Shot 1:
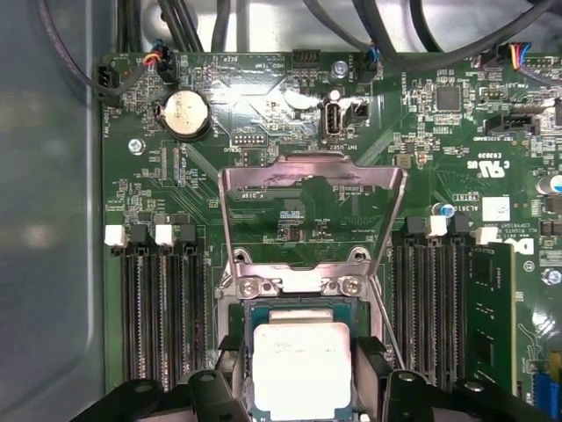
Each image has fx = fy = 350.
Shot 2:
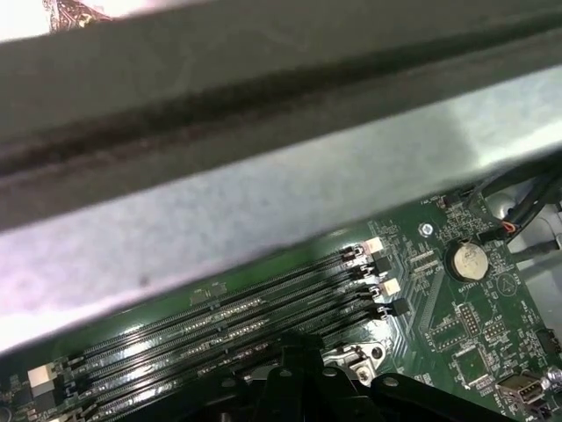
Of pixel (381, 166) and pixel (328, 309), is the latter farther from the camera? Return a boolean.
true
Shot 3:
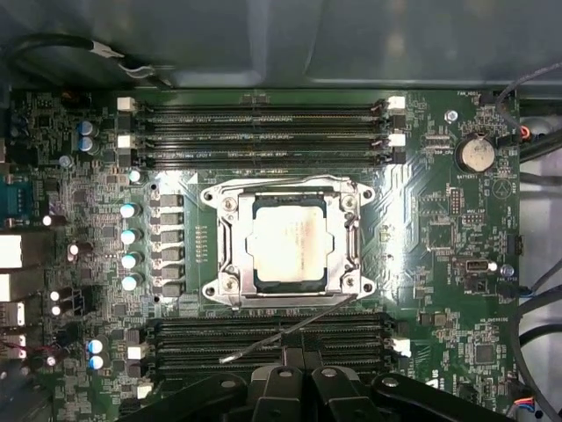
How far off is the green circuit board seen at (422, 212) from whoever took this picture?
Estimated at 0.214 meters.
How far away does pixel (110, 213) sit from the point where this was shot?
Pixel (110, 213) sits about 0.206 meters away.
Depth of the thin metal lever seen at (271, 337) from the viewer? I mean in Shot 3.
It's roughly 0.206 meters from the lens.
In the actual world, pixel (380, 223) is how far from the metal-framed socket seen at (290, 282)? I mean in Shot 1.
Somewhere around 0.051 meters.
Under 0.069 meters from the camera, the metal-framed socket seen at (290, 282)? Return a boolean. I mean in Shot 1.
false
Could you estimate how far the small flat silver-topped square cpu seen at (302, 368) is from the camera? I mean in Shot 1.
Roughly 0.150 meters.
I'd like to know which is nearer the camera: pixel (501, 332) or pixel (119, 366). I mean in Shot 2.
I'd say pixel (119, 366).
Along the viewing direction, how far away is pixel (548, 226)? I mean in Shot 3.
That's 0.232 meters.
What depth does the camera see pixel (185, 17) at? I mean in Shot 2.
The depth is 0.025 meters.
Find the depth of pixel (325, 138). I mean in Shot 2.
The camera is 0.026 meters from pixel (325, 138).
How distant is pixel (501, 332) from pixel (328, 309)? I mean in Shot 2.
~0.098 meters
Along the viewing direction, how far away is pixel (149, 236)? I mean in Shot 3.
Looks like 0.207 meters.
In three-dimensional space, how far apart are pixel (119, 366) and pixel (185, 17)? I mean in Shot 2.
Around 0.165 meters, point to point.
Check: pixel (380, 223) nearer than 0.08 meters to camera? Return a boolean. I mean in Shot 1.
false
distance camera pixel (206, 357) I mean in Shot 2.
Estimated at 0.160 meters.
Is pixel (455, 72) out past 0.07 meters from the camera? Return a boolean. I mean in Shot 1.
true
